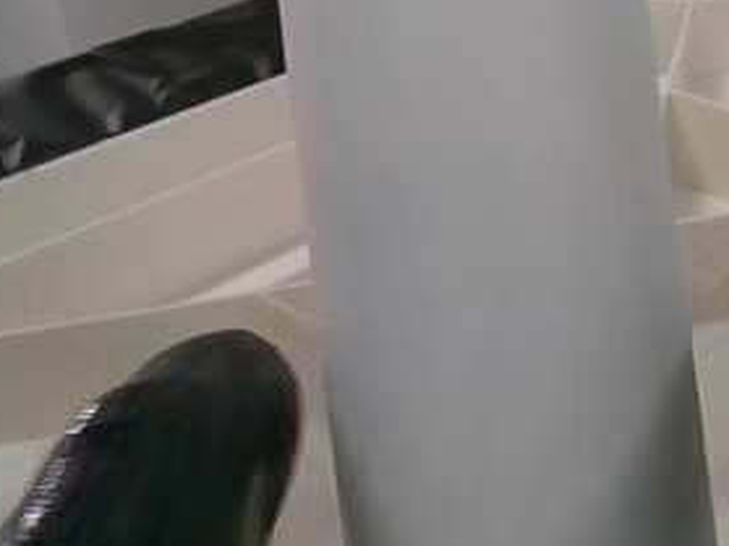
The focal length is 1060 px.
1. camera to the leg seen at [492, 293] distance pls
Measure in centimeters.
9 cm
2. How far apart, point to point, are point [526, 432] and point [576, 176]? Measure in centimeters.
2 cm
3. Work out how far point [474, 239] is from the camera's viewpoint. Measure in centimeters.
9 cm
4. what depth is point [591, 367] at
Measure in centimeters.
9 cm
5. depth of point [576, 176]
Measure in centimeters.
9 cm
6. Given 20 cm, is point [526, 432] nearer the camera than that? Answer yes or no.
yes
